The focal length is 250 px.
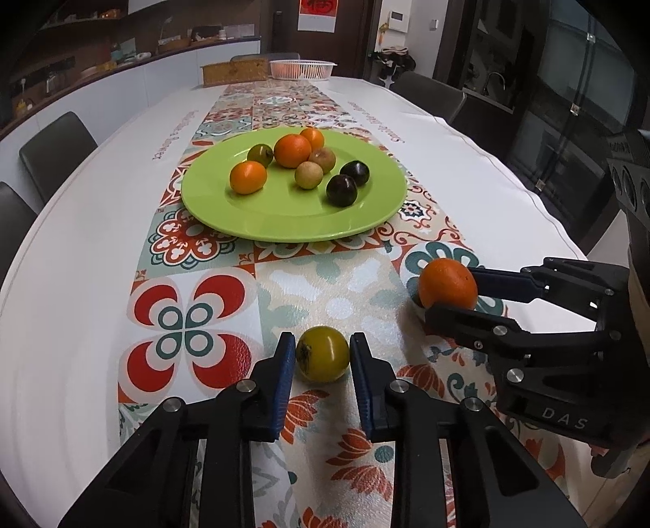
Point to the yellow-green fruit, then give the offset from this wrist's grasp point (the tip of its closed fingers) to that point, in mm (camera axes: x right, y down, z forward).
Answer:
(323,360), offset (1, 3, -23)

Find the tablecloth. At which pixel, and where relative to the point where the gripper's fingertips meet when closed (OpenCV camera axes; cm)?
(333,284), offset (0.8, -2.9, 3.5)

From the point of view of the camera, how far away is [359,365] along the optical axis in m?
0.10

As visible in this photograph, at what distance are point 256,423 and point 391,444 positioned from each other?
0.267 ft

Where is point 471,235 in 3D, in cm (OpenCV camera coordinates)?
(14.9, -4.0, 21.6)

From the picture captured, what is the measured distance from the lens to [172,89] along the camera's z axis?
119.9 centimetres

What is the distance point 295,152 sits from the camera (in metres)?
0.23

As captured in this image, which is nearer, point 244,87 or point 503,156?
point 244,87

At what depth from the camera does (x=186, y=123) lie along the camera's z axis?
0.37 m

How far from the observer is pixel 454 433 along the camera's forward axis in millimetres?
61

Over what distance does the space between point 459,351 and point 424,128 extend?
489 millimetres

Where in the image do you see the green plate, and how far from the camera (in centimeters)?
[284, 219], 18.0 centimeters

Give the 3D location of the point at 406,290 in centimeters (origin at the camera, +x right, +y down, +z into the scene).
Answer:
(5.9, 1.0, 16.7)

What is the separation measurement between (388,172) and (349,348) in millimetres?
192

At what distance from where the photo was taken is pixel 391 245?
19.4 cm

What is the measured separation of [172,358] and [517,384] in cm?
16.8

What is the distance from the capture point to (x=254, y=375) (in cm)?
8.8

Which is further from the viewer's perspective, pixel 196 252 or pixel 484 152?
pixel 484 152

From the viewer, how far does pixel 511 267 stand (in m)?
0.20
